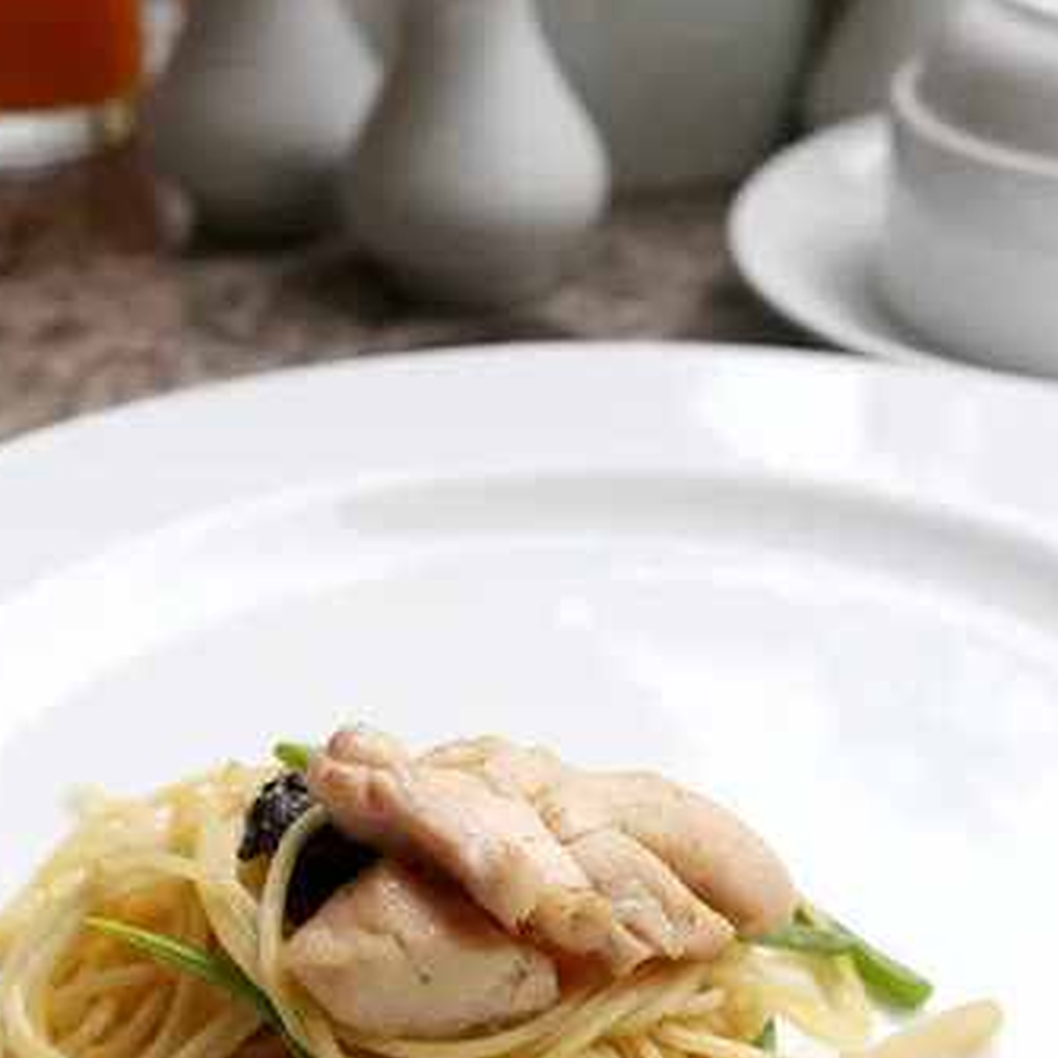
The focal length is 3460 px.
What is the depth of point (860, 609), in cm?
62.4
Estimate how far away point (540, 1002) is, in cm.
49.6
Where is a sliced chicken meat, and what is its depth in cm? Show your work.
Location: (559, 847)
Edge pixels: (312, 764), (787, 917)
Apparent size = sqrt((787 - 312)^2 + (917 - 764)^2) = 499 px
Physical size: about 7.2 cm
Depth = focal length * physical size / apparent size = 3460 * 7.2 / 499 = 49.9 cm
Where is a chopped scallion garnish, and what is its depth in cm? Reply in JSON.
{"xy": [264, 1005], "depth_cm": 50.0}
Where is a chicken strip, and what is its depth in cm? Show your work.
Location: (470, 844)
Edge pixels: (318, 749), (650, 955)
Apparent size = sqrt((650 - 318)^2 + (955 - 749)^2) = 391 px
Physical size: about 5.5 cm
Depth = focal length * physical size / apparent size = 3460 * 5.5 / 391 = 48.7 cm
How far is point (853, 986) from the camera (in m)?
0.528
